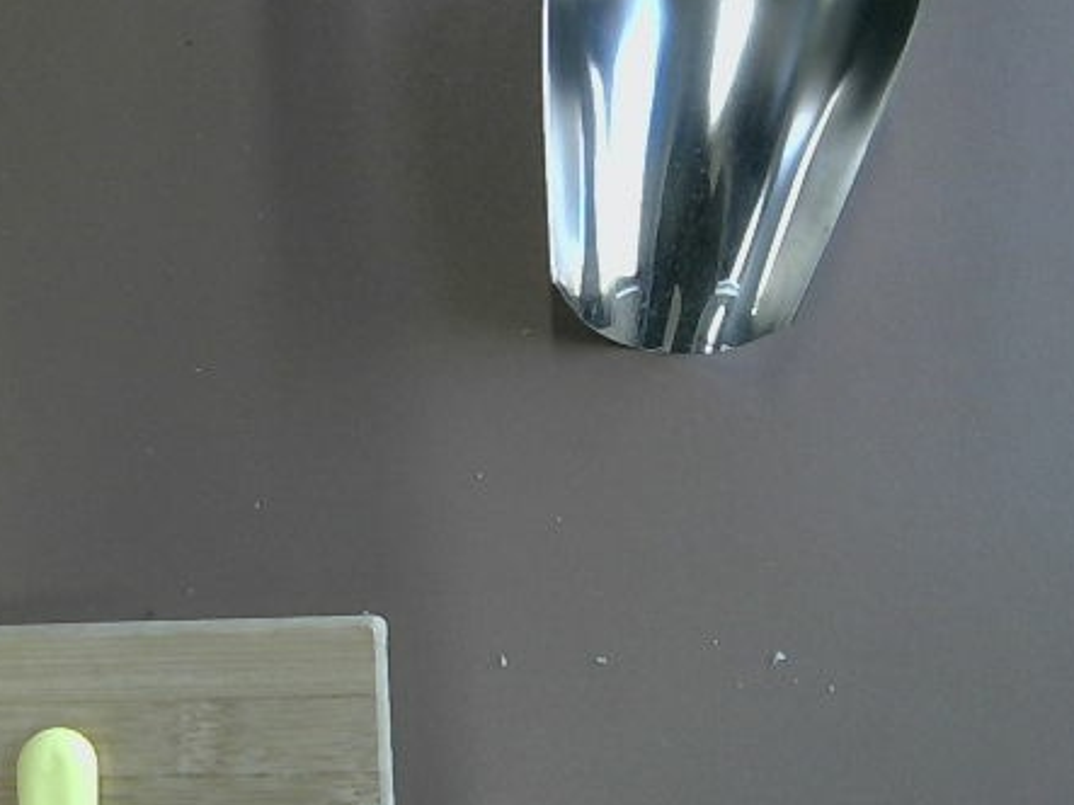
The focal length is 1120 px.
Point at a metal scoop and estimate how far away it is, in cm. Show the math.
Position in the image: (733, 13)
Endpoints: (546, 113), (878, 113)
Apparent span = 878 - 546 = 332 px
Physical span: about 8.9 cm
Depth = focal length * physical span / apparent span = 1120 * 8.9 / 332 = 30.0 cm
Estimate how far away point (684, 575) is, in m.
0.331
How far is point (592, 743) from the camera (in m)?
0.333
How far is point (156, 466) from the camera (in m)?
0.338
